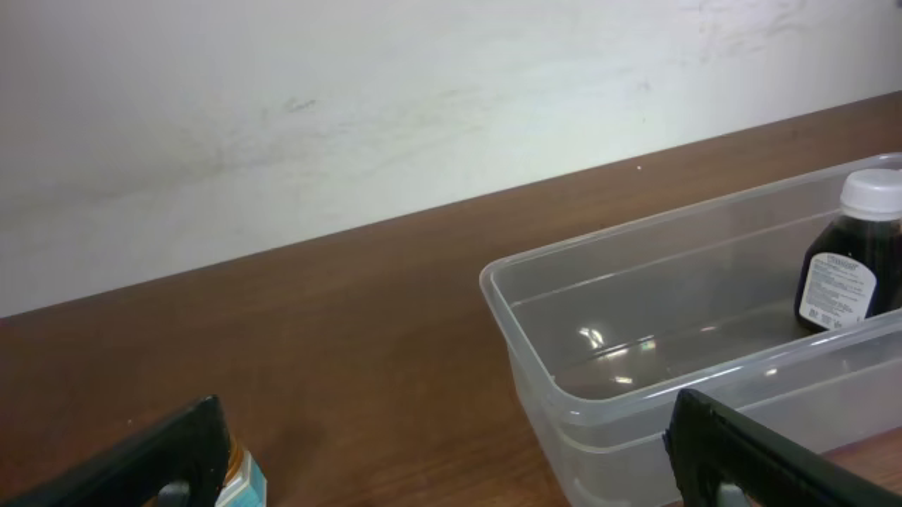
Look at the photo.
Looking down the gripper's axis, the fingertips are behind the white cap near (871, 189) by 17.8 cm.
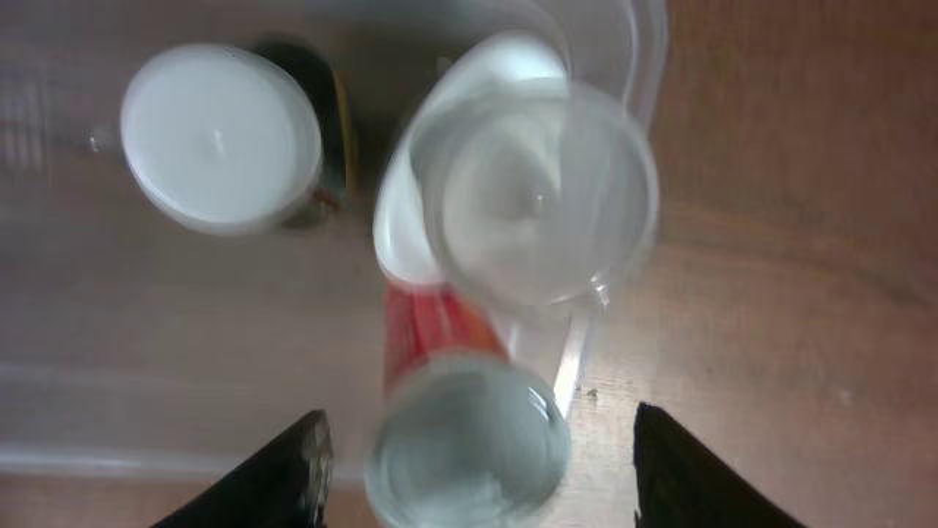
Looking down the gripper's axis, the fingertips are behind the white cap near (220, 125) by 1.1 cm.
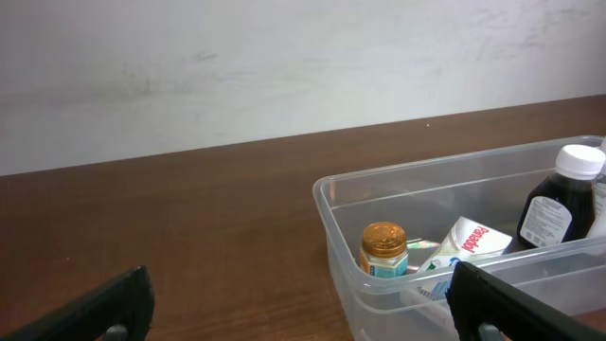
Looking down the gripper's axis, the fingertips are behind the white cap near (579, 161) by 17.0 cm.
